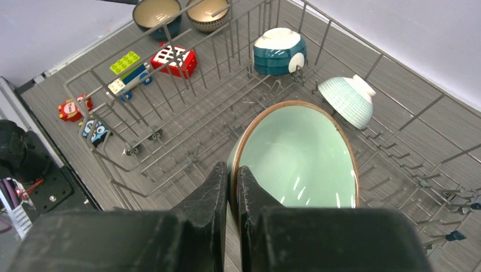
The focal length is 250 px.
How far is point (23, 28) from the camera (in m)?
0.595
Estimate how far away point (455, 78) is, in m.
0.539
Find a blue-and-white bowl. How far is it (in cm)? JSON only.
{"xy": [279, 51], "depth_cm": 46.2}
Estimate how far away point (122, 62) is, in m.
0.544
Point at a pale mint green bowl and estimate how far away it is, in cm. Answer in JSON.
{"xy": [292, 147], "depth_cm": 20.2}
